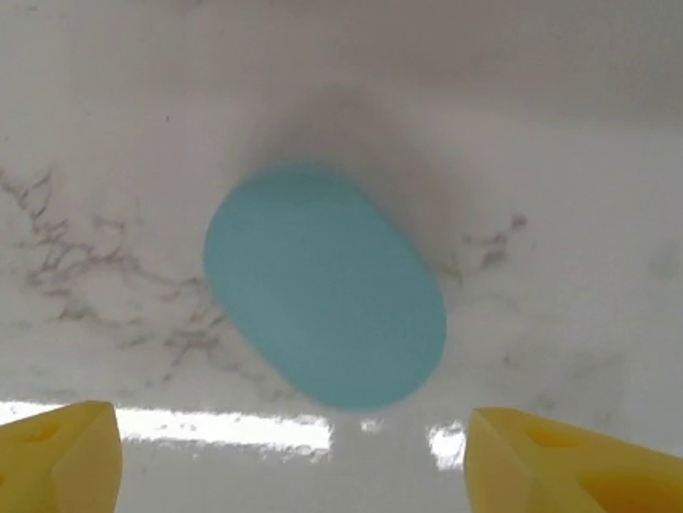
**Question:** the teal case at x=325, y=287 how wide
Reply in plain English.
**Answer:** Measured across, the teal case at x=325, y=287 comes to 4.1 cm.

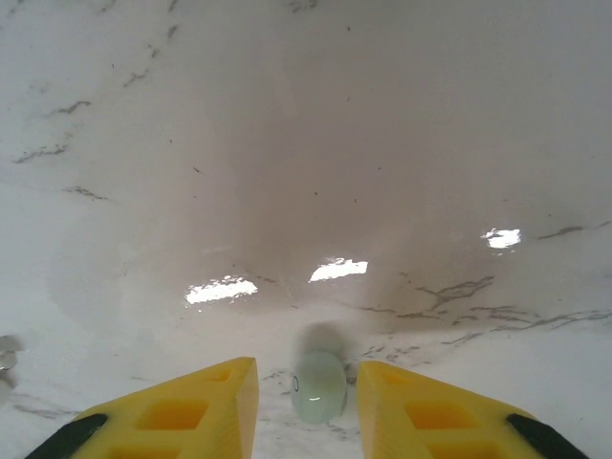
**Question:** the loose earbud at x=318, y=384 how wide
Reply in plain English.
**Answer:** Measured across, the loose earbud at x=318, y=384 comes to 1.6 cm.

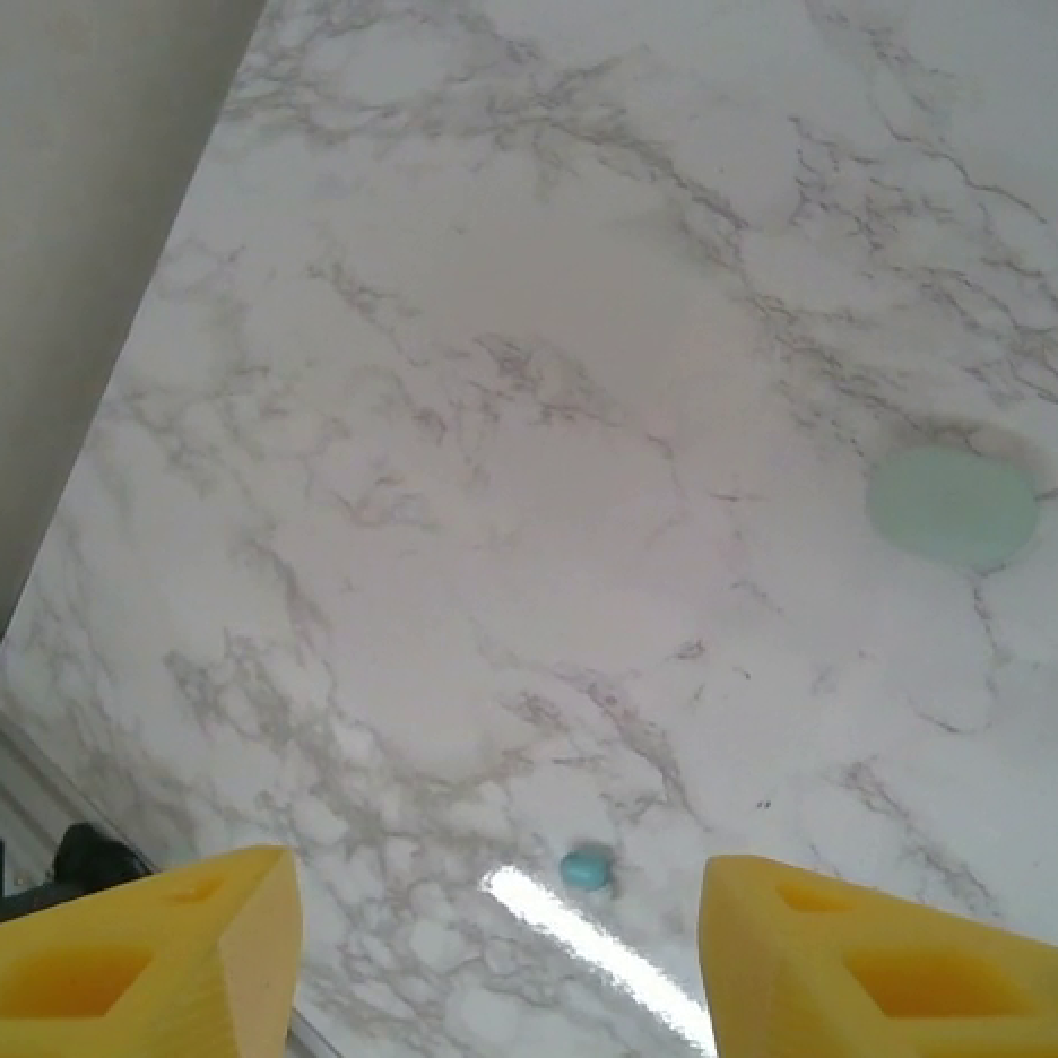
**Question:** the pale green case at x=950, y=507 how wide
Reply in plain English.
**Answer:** Measured across, the pale green case at x=950, y=507 comes to 4.5 cm.

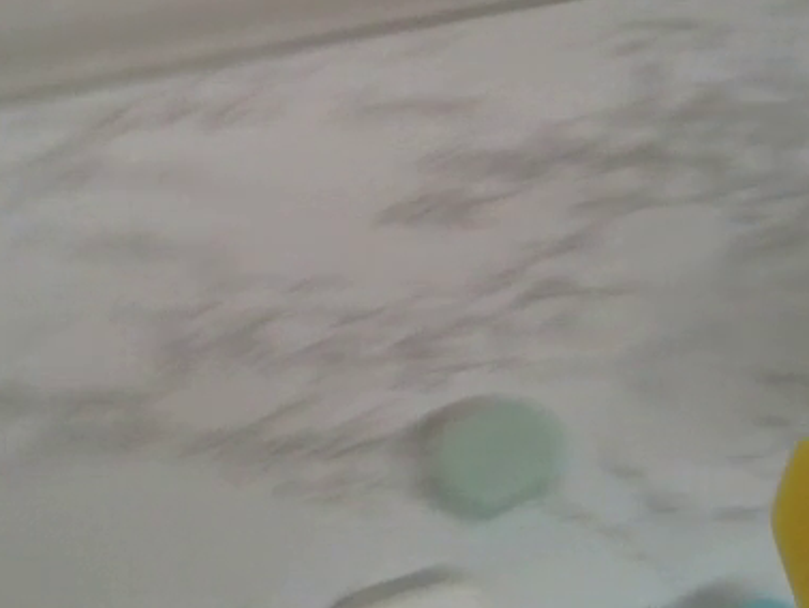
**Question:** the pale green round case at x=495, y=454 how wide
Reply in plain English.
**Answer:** Measured across, the pale green round case at x=495, y=454 comes to 6.2 cm.

